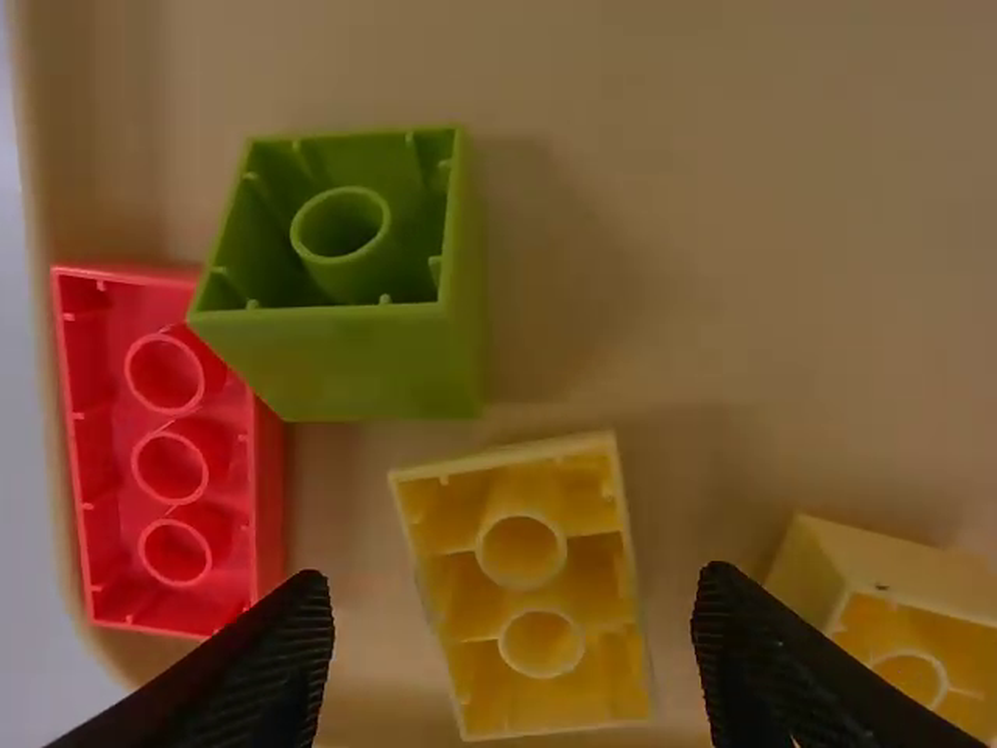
Q1. State the distance between the gripper fingertips and the red block at <175, 444>. I need it in cm.
A1. 6.5

Q2. gap between jaw tips and the yellow block at <517, 530> in cm?
A2. 1.1

